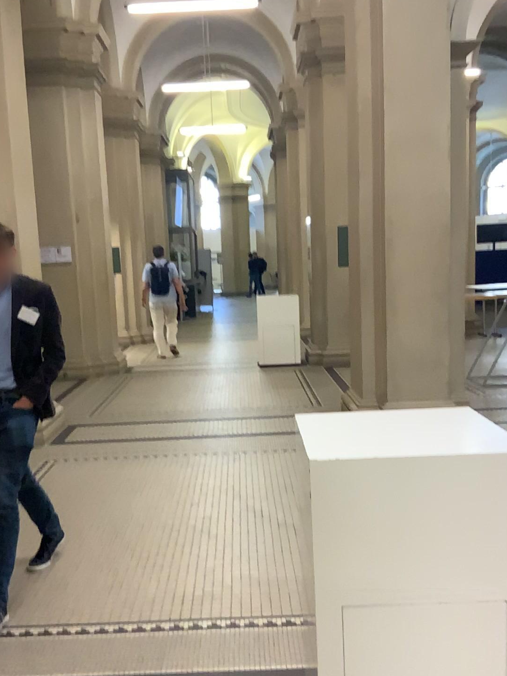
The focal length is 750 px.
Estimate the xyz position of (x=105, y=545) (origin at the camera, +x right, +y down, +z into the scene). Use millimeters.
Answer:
(-796, 1121, 4005)

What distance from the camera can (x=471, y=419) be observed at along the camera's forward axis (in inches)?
92.1

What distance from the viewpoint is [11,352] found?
3.42m

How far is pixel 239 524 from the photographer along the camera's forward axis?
4.25 m

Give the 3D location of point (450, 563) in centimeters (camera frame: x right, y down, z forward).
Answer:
(54, 62, 206)

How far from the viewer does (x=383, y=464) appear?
2023 mm

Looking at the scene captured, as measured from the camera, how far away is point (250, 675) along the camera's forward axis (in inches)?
108

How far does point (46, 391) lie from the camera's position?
3.50 m

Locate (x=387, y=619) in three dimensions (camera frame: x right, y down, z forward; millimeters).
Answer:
(372, 783, 2076)

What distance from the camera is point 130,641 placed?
9.89 feet

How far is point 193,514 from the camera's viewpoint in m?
4.45

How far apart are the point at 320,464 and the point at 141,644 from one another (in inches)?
56.4

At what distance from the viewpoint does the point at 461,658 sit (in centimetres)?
209
